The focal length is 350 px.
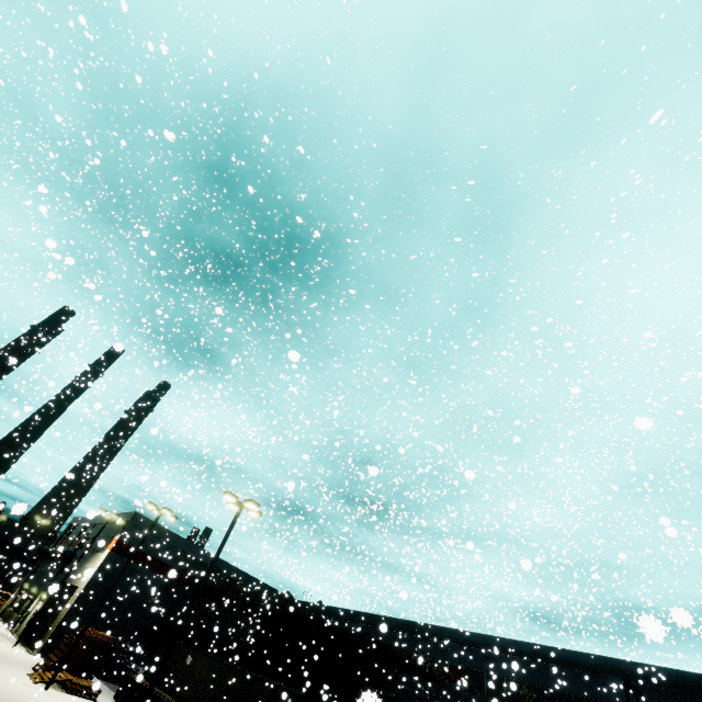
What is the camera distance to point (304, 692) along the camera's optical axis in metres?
21.1

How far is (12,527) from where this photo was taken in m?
69.9

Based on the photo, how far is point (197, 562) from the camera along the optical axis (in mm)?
36438

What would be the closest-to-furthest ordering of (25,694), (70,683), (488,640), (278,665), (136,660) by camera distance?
(25,694) < (70,683) < (278,665) < (488,640) < (136,660)

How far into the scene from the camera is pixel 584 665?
23.6m

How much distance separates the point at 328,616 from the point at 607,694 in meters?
25.7

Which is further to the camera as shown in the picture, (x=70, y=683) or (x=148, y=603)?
(x=148, y=603)

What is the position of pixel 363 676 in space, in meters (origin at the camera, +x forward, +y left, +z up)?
(26.25, -0.94, -24.32)

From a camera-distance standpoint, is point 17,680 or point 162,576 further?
point 162,576

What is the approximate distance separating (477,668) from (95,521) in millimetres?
40963

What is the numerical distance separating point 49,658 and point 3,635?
10852 mm

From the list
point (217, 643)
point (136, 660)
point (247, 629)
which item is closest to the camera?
point (136, 660)

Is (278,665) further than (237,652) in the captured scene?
No

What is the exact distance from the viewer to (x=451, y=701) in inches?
1049

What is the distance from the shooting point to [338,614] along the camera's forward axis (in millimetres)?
37531

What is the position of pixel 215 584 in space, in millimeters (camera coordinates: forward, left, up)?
(36812, 14207, -24446)

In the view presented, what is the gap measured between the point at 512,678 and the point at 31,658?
113ft

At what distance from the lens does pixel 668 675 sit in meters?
21.1

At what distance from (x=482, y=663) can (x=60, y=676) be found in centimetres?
2848

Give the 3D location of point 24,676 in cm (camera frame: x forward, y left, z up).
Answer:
(1997, 1856, -1850)

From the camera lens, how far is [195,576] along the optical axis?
118 feet

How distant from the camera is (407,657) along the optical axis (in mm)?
30875

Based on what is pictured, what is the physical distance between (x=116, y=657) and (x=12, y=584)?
46.5m
